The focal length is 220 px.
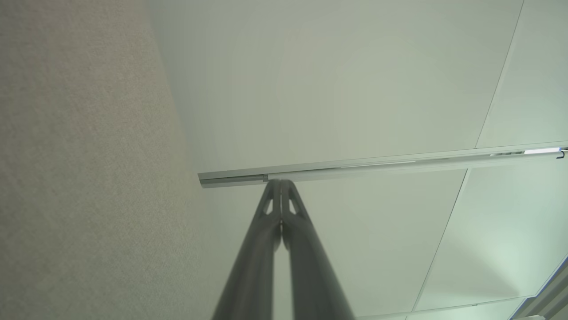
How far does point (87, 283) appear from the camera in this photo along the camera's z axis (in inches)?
6.32

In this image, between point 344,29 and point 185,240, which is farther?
point 344,29

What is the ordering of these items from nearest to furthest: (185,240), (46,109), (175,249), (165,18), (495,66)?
(46,109) → (175,249) → (185,240) → (165,18) → (495,66)

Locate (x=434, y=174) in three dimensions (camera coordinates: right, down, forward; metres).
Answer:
(0.576, 0.021, 0.821)

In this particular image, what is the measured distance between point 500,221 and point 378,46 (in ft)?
3.317

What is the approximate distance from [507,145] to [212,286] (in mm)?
1054

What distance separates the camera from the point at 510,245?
1049mm

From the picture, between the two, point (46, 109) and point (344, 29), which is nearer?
point (46, 109)

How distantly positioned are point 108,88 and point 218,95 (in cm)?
45.3

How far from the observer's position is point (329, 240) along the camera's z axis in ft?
3.149

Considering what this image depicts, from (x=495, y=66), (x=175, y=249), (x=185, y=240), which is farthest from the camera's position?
(x=495, y=66)

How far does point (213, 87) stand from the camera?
626mm

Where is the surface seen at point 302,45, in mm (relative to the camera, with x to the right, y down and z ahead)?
(51, -335, 588)

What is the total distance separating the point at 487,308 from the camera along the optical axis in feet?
4.085

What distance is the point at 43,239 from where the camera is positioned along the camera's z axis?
5.23 inches

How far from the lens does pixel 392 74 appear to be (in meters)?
0.630

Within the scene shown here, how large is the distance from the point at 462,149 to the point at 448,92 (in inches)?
9.31

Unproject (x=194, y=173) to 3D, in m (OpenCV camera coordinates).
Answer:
(-0.170, 0.008, 0.414)

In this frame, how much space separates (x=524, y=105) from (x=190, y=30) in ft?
3.474

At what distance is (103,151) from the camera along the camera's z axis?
0.627 ft

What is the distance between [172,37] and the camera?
558mm

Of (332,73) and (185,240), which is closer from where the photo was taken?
(185,240)

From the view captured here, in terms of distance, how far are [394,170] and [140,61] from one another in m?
0.802
